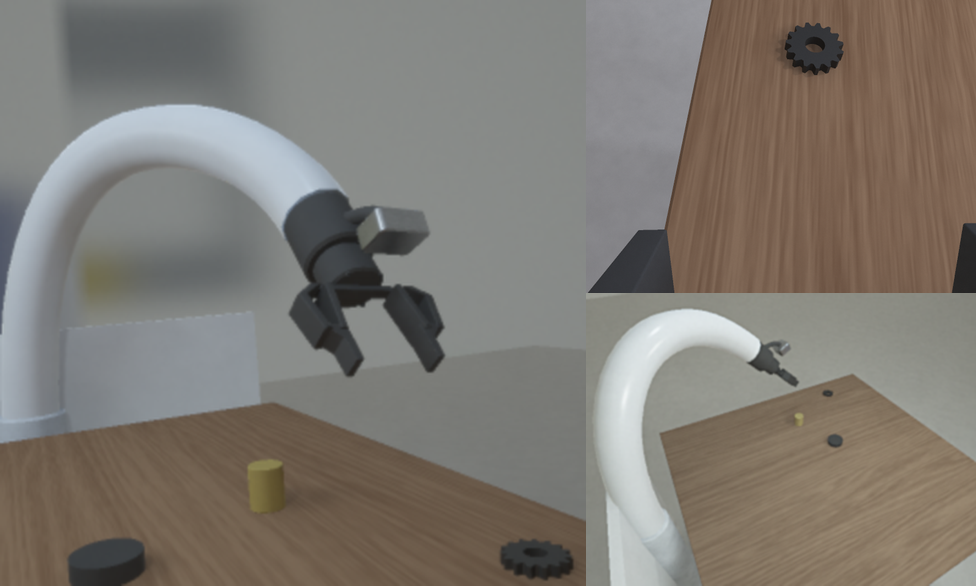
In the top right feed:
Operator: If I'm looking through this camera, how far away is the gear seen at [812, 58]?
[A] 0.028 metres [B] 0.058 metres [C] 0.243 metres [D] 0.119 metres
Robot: [C] 0.243 metres
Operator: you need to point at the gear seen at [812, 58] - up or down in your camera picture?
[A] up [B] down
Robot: [A] up
